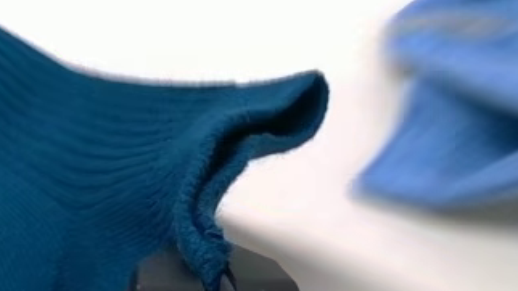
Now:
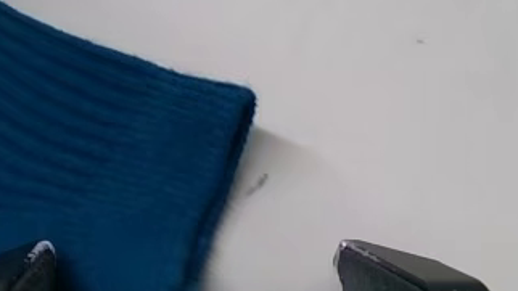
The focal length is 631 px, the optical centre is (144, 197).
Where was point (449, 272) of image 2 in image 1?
on the gripper
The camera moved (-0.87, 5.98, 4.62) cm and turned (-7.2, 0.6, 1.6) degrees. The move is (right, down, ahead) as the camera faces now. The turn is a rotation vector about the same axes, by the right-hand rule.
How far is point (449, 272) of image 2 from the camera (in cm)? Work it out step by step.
Match in image 1: it moves with the camera, so can't triangulate
Depth by eye ≈ 8.3 cm
